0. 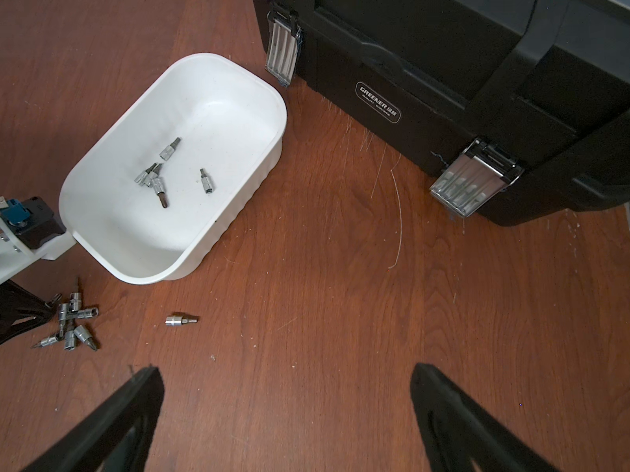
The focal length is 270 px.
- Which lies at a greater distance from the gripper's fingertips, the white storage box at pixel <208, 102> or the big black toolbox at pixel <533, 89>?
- The white storage box
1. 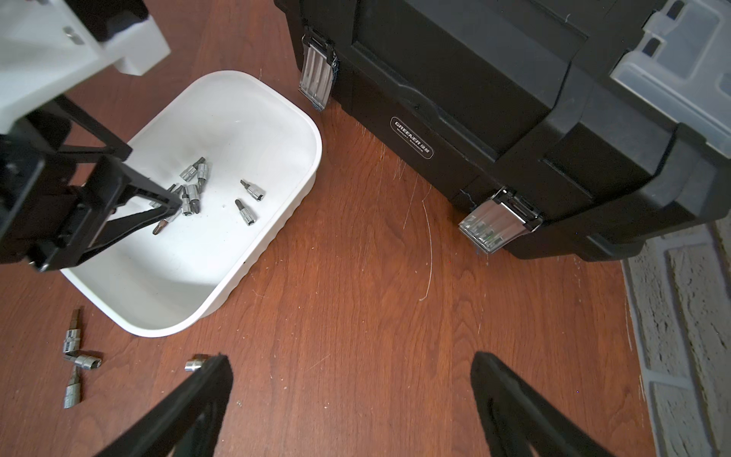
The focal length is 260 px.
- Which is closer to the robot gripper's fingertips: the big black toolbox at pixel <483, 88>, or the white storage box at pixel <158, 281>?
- The big black toolbox
